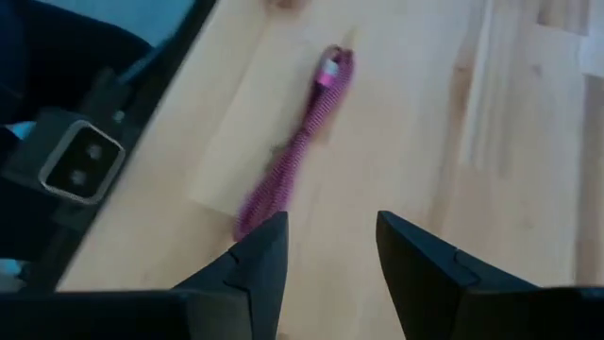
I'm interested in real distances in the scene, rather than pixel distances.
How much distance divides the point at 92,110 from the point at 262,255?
0.187 metres

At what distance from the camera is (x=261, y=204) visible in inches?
8.04

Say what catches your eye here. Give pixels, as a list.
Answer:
- cable (297, 150)

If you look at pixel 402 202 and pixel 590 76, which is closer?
pixel 402 202

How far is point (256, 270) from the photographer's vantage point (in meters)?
0.064

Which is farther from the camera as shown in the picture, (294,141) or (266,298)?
(294,141)

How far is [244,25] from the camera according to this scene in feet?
0.872

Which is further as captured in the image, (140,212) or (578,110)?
(578,110)

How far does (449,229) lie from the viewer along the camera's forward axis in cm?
20.9

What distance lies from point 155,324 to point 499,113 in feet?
0.888

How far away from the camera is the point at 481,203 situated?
215mm

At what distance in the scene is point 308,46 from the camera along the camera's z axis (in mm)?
258

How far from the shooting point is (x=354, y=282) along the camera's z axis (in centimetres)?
19.8

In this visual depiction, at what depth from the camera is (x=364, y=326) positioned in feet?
0.624

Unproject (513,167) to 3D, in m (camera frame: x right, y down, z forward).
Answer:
(0.152, -0.003, 0.223)

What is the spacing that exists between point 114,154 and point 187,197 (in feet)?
0.187

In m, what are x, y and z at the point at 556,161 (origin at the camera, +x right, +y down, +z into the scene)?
(0.185, -0.007, 0.225)

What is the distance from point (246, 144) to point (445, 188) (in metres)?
0.149
